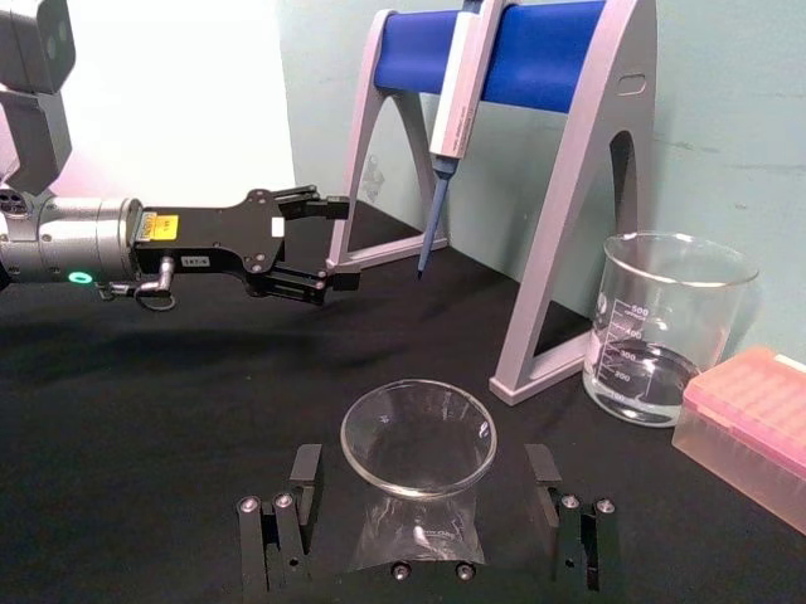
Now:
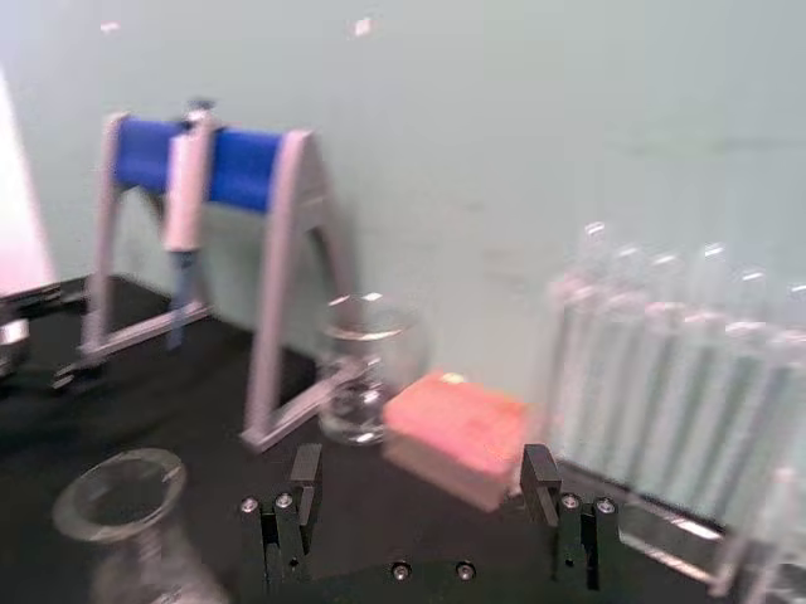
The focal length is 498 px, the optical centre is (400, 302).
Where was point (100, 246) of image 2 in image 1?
[353, 157]
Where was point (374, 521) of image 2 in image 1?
[666, 531]
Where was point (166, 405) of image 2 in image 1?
[404, 333]
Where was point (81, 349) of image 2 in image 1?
[327, 260]
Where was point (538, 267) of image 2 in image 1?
out of view
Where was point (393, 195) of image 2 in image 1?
[739, 93]
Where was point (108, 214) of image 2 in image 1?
[365, 123]
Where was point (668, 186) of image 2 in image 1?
out of view
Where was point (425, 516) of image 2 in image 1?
[744, 546]
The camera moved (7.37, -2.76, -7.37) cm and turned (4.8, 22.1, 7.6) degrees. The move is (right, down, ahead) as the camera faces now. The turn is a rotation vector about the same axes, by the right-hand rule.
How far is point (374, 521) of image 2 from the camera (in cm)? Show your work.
Same point in image 1: (666, 531)
Lens distortion: small
With the camera's turn undone = (666, 531) rotated by (-4.8, -22.1, -7.6) degrees = (485, 529)
Shift in x = 485 − 374 = 111 px
Pixels from centre = 485 − 400 = 85 px
Depth = (focal length × move right − pixels from centre × move ahead) / shift = (498 × 7.37 − 85 × (-7.37)) / 111 = (3670.26 − (-626.45)) / 111 = 4296.71 / 111 = 38.7 cm
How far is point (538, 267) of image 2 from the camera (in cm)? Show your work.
Same point in image 1: out of view, so can't triangulate
Depth ≈ 41.4 cm
